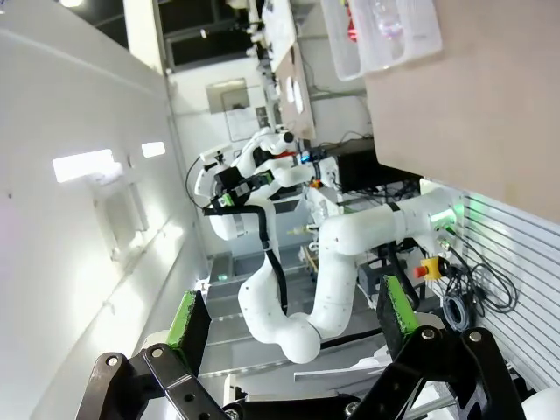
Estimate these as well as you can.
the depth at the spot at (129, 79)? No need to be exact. 341cm
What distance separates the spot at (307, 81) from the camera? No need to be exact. 174cm
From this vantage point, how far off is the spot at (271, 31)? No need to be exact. 208cm
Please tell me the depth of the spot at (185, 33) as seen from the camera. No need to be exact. 469cm
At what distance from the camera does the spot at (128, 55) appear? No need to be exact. 339cm
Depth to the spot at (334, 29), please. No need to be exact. 81cm
